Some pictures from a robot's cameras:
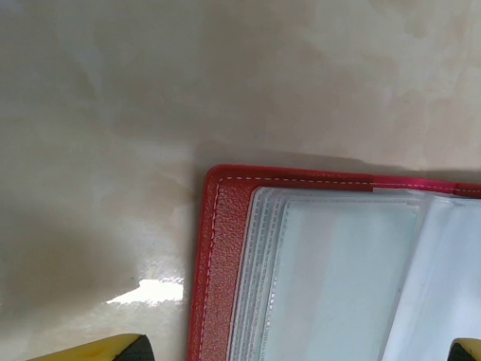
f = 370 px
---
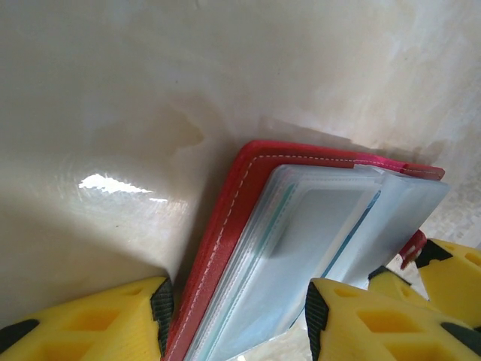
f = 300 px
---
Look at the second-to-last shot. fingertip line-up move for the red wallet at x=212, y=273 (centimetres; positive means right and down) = -2.6, -0.9
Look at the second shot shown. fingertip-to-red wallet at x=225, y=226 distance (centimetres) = 2.7
